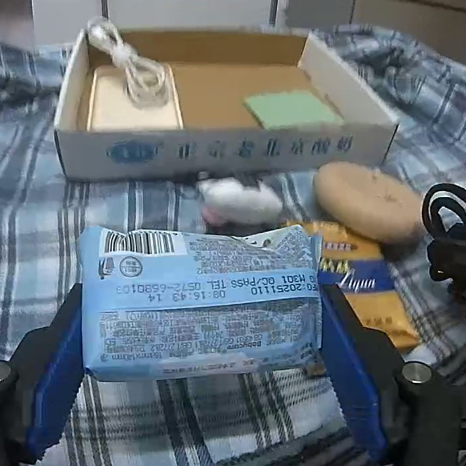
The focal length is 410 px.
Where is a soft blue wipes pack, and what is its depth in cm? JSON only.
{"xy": [171, 304], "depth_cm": 10.0}
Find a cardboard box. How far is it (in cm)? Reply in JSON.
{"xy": [223, 66], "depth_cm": 41.3}
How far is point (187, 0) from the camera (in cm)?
137.4
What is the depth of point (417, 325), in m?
0.19
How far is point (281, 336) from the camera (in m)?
0.10
